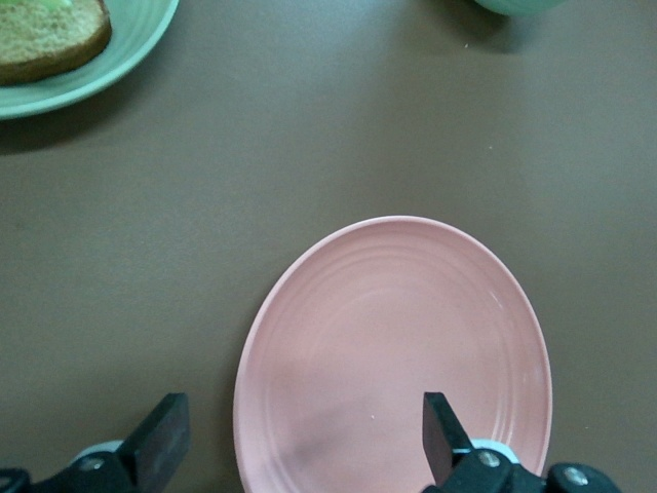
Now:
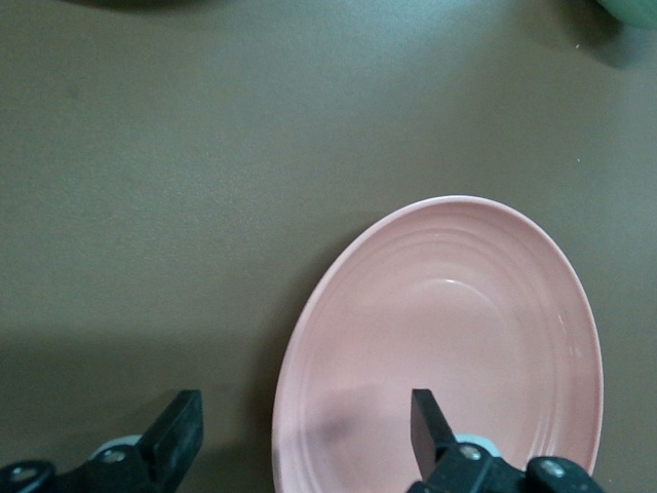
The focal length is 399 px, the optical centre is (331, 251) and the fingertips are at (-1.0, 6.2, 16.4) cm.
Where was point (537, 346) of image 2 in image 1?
[481, 326]
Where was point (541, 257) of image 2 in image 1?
[467, 251]
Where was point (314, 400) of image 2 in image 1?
[280, 424]
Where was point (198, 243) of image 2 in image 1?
[151, 317]
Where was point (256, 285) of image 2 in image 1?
[208, 338]
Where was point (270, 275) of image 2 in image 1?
[219, 327]
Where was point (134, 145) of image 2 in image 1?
[79, 252]
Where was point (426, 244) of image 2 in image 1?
[353, 265]
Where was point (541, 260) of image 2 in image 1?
[467, 253]
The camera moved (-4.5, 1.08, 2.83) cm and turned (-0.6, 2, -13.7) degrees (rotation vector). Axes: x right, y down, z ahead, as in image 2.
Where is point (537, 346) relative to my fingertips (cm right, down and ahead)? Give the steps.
Same point in image 1: (481, 326)
Lens distortion: small
Without the rotation = (481, 326) rotated by (0.6, -2, 13.7) degrees = (444, 352)
Disparity in x = 444 - 537 = -93 px
Pixels from centre = 444 - 331 = 113 px
Depth = (focal length * move right - pixels from centre * move ahead) / disparity = (399 * (-4.5) - 113 * 2.83) / (-93) = (-1795.5 - 319.79) / (-93) = -2115.29 / (-93) = 22.7 cm
Right of the camera = (x - centre x) * depth / focal length = (537 - 331) * 22.7 / 399 = 11.7 cm
Down from the camera = (y - centre y) * depth / focal length = (346 - 251) * 22.7 / 399 = 5.4 cm
From the fingertips = (right, down, depth) - fingertips = (11.7, 5.4, 22.7) - (-1.0, 6.2, 16.4) = (12.7, -0.8, 6.3) cm
Is that point where the fingertips would close? no
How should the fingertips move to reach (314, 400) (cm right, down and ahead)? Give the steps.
Same point in image 1: (280, 424)
Lens distortion: small
Without the rotation = (280, 424) rotated by (0.6, -2, 13.7) degrees = (227, 402)
Disparity in x = 227 - 314 = -87 px
Pixels from centre = 227 - 331 = -104 px
Depth = (focal length * move right - pixels from centre * move ahead) / disparity = (399 * (-4.5) - (-104) * 2.83) / (-87) = (-1795.5 - (-294.32)) / (-87) = -1501.18 / (-87) = 17.3 cm
Right of the camera = (x - centre x) * depth / focal length = (314 - 331) * 17.3 / 399 = -0.7 cm
Down from the camera = (y - centre y) * depth / focal length = (400 - 251) * 17.3 / 399 = 6.5 cm
From the fingertips = (right, down, depth) - fingertips = (-0.7, 6.5, 17.3) - (-1.0, 6.2, 16.4) = (0.3, 0.3, 0.9) cm
Is that point where the fingertips would close? maybe
